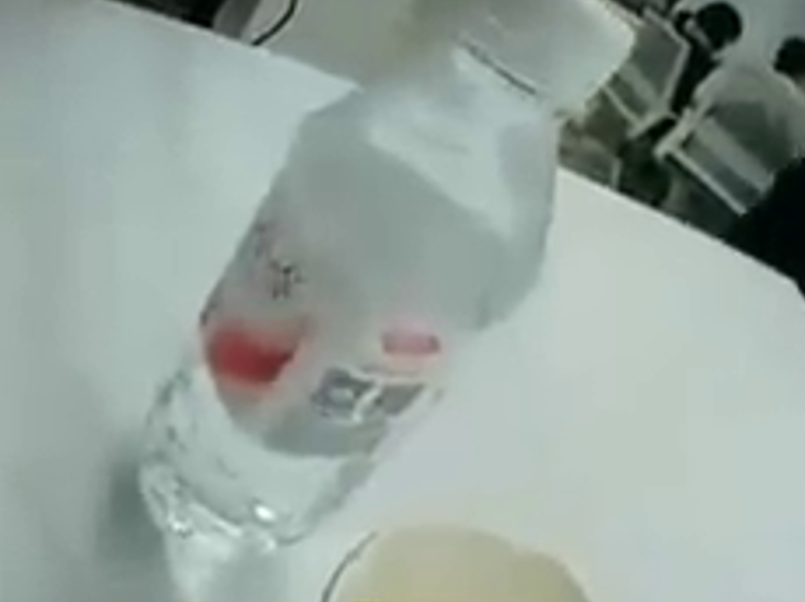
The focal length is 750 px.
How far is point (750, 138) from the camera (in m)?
2.500
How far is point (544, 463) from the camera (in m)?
0.321
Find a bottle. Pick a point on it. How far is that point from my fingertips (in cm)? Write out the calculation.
Where the fingertips would meet: pixel (370, 594), depth ~ 12.8 cm
Bottle: pixel (397, 236), depth ~ 13.8 cm
Ahead = object depth - fingertip depth = 13.8 - 12.8 = 1.0 cm
Right of the fingertips ~ 0.5 cm
Down from the fingertips ~ -6.5 cm
Straight-line distance = sqrt(ahead**2 + right**2 + down**2) = sqrt(1.0**2 + 0.5**2 + (-6.5)**2) = 6.6 cm
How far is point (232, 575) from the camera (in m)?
0.209
